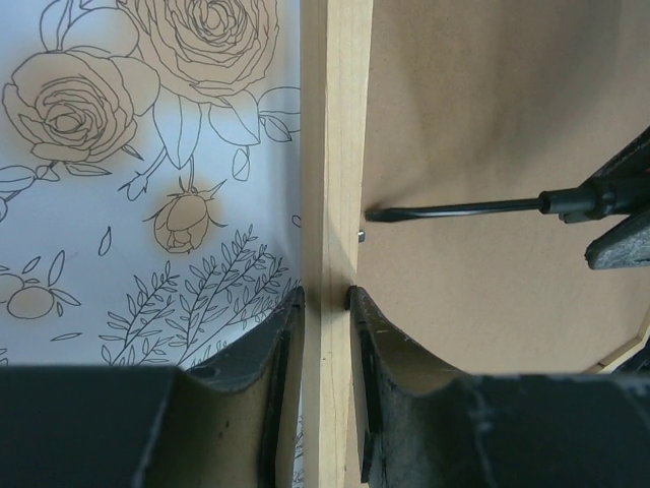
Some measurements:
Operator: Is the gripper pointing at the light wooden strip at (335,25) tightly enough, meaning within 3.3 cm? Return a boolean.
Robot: false
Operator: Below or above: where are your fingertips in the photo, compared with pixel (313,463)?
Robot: above
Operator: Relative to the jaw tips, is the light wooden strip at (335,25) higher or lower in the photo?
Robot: higher
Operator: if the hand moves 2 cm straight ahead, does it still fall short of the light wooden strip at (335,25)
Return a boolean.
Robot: true
